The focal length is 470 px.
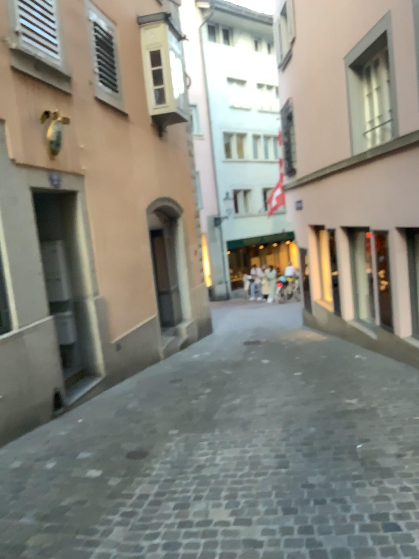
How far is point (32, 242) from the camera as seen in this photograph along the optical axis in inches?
190

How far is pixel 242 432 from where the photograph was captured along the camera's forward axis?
400 centimetres

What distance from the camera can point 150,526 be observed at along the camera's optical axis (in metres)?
2.63

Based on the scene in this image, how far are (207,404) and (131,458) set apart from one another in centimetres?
146

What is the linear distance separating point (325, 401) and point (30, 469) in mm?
2728

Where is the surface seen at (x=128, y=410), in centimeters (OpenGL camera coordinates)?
(-84, -144, -493)

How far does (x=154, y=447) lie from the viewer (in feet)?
12.6

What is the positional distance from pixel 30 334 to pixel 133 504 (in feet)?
7.63

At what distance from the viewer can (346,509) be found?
2584mm

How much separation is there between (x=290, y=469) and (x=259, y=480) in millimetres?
248

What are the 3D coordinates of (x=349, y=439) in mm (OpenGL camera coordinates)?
(1080, -1270, -3615)

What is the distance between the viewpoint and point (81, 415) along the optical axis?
487 cm

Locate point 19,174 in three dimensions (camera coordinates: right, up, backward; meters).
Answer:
(-1.87, 0.98, -4.66)

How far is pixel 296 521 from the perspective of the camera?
2.50 metres

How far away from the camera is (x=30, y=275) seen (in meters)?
4.75

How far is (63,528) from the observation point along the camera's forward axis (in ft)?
8.81
